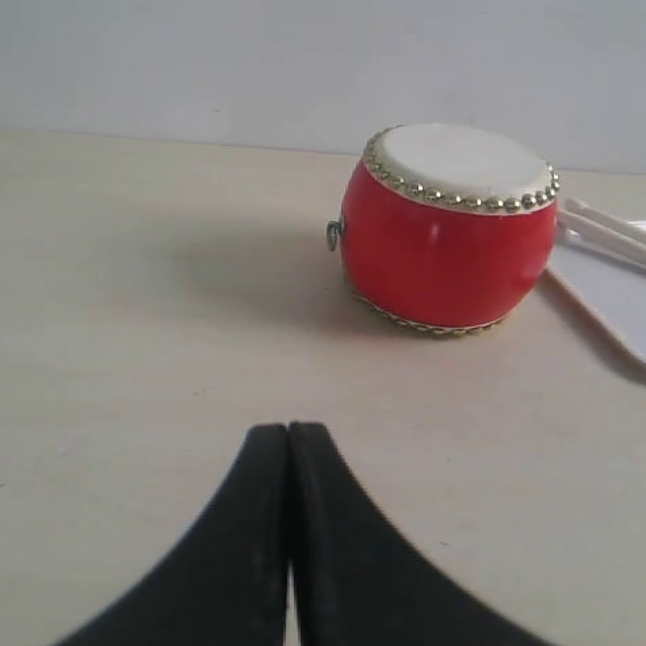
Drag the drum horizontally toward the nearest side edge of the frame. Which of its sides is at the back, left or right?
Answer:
Left.
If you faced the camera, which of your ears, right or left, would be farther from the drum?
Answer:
Right.
